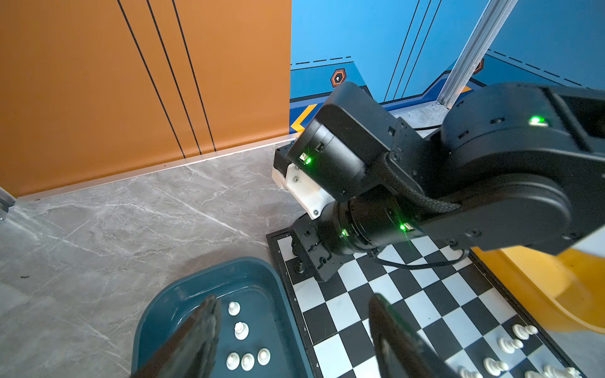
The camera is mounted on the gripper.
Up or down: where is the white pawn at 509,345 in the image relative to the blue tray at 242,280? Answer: down
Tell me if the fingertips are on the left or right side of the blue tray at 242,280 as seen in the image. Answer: right
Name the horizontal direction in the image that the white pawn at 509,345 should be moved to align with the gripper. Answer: left
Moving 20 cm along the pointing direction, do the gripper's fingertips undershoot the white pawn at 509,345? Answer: No
